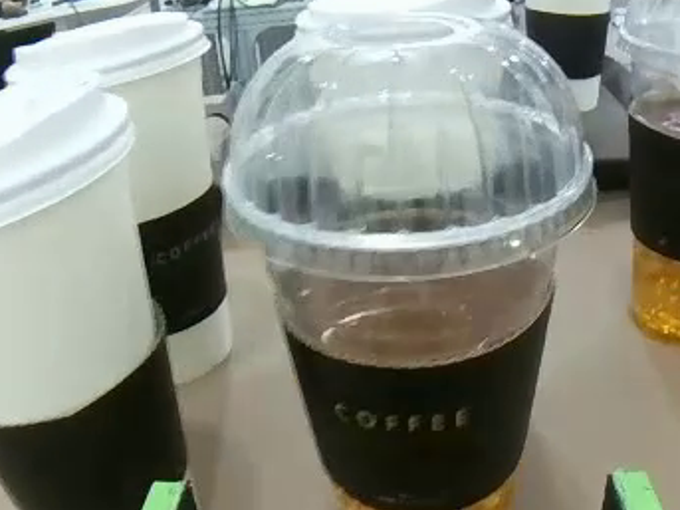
A straight line from the upright dome-lidded iced coffee @ column 409, row 302 to pixel column 264, row 320 would be 0.245m long.
A straight line from pixel column 502, row 272 to pixel column 252, row 64 would be 2.249m long.
A straight line from pixel column 647, row 106 to pixel column 474, row 249 would be 0.185m long.
A straight line from pixel column 40, row 84 to pixel column 193, row 169 would be 0.110m long.
In this photo, of pixel column 252, row 64 and the upright dome-lidded iced coffee @ column 409, row 302, the more distant one is pixel column 252, row 64.
Pixel column 193, row 169 is at a depth of 0.305m.
Checking pixel column 264, row 320 against pixel column 474, row 249, the farther from the camera turns out to be pixel column 264, row 320.
